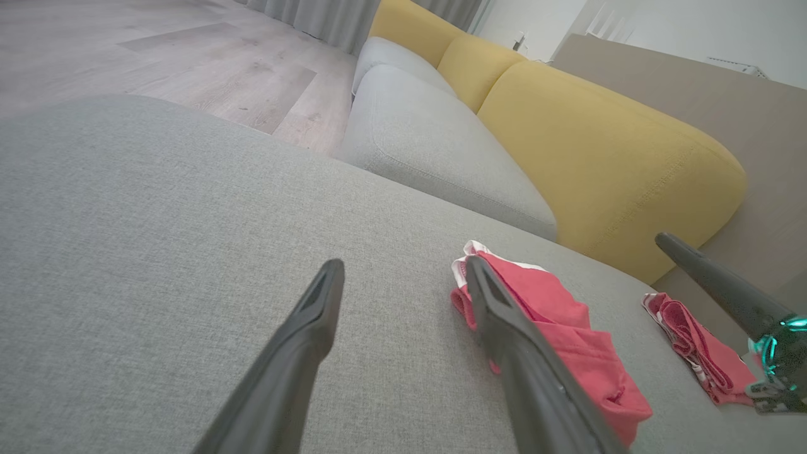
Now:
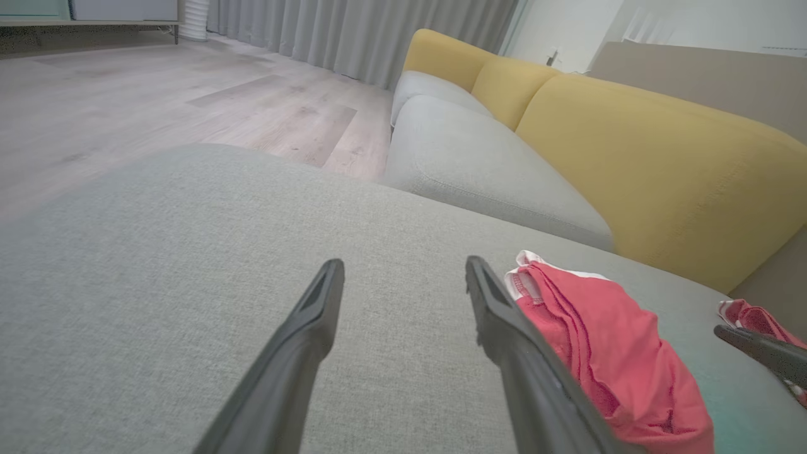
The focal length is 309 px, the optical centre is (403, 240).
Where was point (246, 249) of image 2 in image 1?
[164, 224]
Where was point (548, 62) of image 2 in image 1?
[515, 46]
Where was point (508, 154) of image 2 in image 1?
[467, 136]
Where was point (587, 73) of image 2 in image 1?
[550, 63]
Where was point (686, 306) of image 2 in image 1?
[615, 297]
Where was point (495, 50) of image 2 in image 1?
[465, 27]
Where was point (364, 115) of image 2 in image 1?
[324, 78]
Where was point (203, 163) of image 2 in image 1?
[121, 118]
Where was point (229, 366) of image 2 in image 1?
[134, 361]
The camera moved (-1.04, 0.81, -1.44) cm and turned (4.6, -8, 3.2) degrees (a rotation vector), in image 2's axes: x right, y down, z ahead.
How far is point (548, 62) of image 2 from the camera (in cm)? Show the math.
In image 1: (515, 46)
Lens distortion: small
Corrected for the turn = (515, 46) rotated by (-4.6, 8, -3.2) degrees = (549, 62)
Disparity in x = 549 − 548 = 1 px, too small to triangulate
Estimated depth ≈ 215.6 cm
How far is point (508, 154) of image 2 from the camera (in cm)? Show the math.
In image 1: (467, 136)
Lens distortion: small
Corrected for the turn = (467, 136) rotated by (-4.6, 8, -3.2) degrees = (506, 155)
Disparity in x = 506 − 508 = -2 px, too small to triangulate
Estimated depth ≈ 95.2 cm
